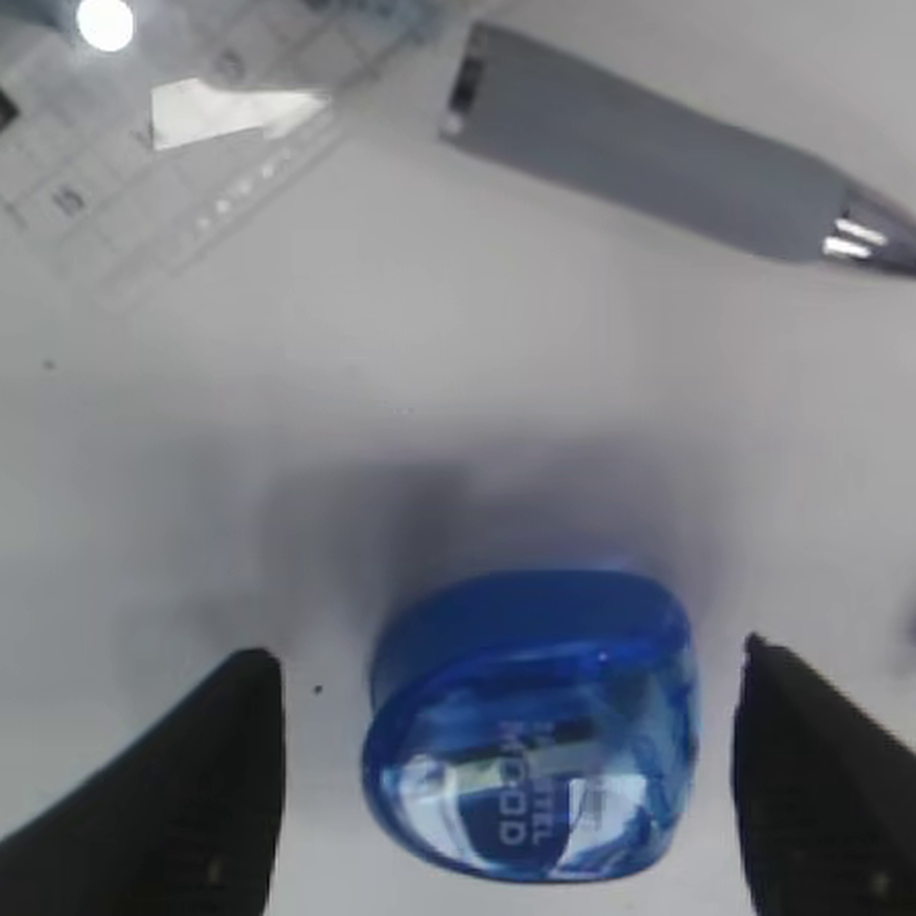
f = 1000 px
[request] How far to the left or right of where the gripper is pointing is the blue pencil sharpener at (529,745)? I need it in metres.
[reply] right: 0.002 m
